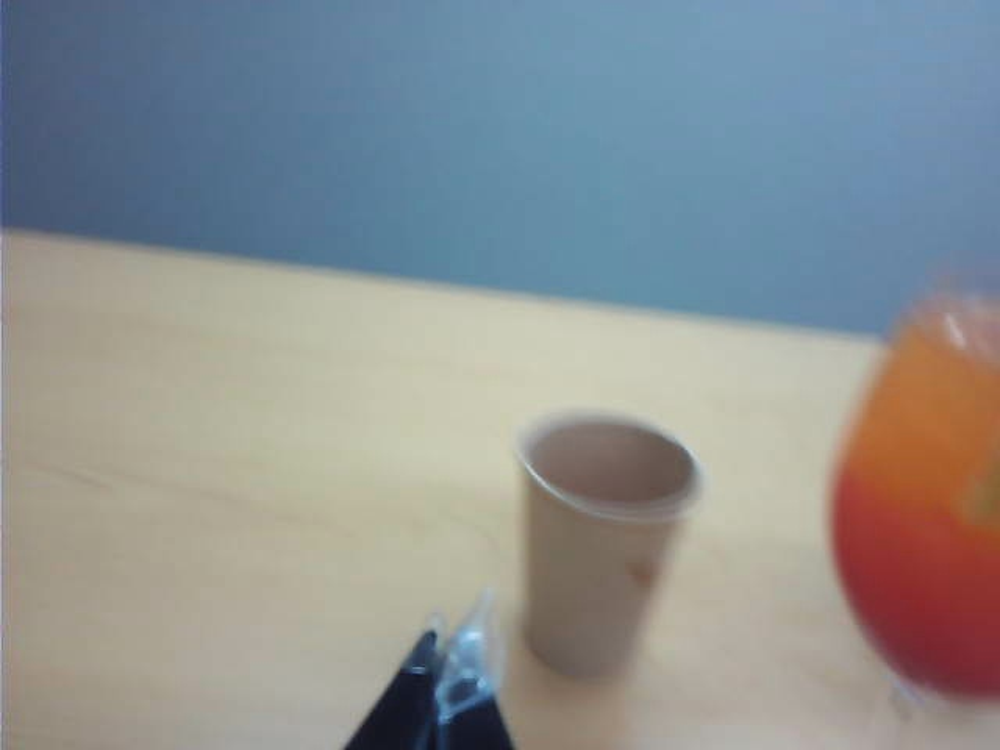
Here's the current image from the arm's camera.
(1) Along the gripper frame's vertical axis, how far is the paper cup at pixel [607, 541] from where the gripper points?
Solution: down 0.100 m
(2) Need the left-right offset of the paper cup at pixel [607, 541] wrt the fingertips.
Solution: right 0.042 m
